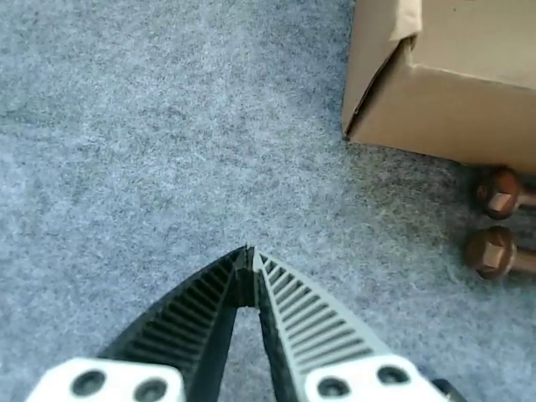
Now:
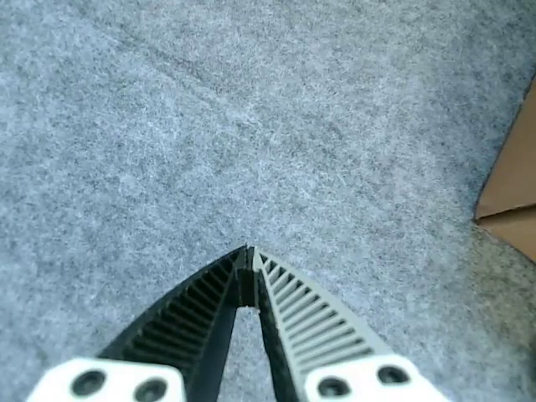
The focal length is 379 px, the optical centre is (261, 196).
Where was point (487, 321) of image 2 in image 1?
[391, 228]
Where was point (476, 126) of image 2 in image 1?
[316, 47]
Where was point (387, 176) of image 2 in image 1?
[243, 134]
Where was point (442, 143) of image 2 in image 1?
[287, 79]
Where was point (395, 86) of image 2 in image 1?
[221, 46]
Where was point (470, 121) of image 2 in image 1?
[308, 46]
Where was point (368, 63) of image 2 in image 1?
[187, 35]
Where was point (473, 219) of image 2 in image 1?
[343, 138]
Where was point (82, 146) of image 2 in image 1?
out of view
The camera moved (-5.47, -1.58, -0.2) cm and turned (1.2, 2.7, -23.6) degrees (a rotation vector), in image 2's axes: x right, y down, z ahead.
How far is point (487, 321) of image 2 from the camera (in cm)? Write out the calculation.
Same point in image 1: (391, 228)
Lens distortion: small
Without the rotation = (391, 228) rotated by (-1.2, -2.7, 23.6) degrees = (347, 281)
Shift in x = 347 - 487 = -140 px
Pixels from centre = 347 - 261 = 86 px
Depth = (focal length × move right - pixels from centre × move ahead) / shift = (379 × (-5.47) - 86 × (-0.2)) / (-140) = (-2073.13 - (-17.2)) / (-140) = -2055.93 / (-140) = 14.7 cm
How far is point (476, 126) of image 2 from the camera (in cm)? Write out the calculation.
Same point in image 1: (316, 47)
Lens distortion: small
Without the rotation = (316, 47) rotated by (-1.2, -2.7, 23.6) degrees = (350, 87)
Shift in x = 350 - 476 = -126 px
Pixels from centre = 350 - 261 = 89 px
Depth = (focal length × move right - pixels from centre × move ahead) / shift = (379 × (-5.47) - 89 × (-0.2)) / (-126) = (-2073.13 - (-17.8)) / (-126) = -2055.33 / (-126) = 16.3 cm
